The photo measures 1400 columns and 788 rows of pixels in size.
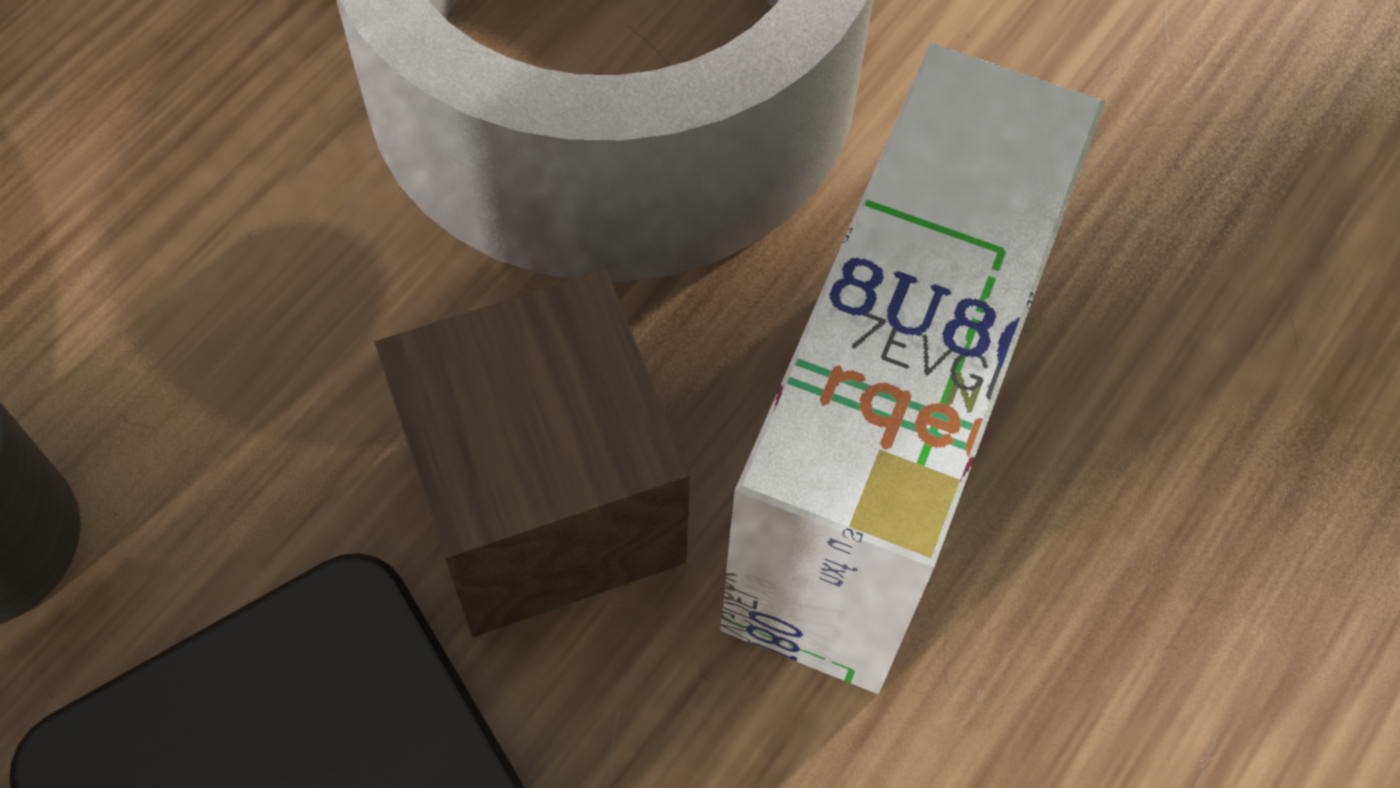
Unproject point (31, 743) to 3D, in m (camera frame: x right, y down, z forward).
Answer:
(-0.111, 0.058, 0.270)

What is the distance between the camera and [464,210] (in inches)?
12.25

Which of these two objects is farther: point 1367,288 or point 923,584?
point 1367,288

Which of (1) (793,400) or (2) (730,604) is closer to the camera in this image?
(1) (793,400)

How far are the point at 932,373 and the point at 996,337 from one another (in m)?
0.012

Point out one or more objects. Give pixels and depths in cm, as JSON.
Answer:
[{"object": "cube", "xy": [540, 450], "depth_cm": 26.0}]

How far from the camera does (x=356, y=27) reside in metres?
0.287

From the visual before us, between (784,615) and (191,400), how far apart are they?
0.399 feet

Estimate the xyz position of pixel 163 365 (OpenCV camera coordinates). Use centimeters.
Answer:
(-10.2, -0.5, 31.0)

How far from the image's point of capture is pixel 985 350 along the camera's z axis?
0.240m

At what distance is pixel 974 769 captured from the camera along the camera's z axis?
28.0 centimetres

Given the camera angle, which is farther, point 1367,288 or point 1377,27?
point 1377,27

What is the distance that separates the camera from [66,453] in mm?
302

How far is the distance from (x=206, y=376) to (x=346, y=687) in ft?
0.235

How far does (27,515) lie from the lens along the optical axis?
0.271 metres

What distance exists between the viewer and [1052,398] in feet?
1.021

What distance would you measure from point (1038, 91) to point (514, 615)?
12.6 cm

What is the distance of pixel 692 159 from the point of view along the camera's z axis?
0.942 feet
